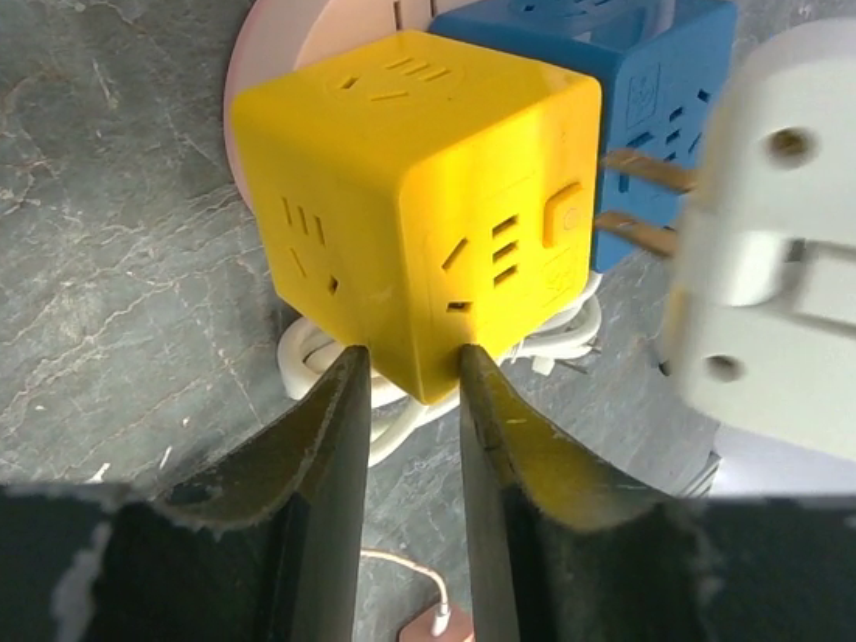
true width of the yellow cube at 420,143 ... 8 cm.
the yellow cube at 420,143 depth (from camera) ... 12 cm.
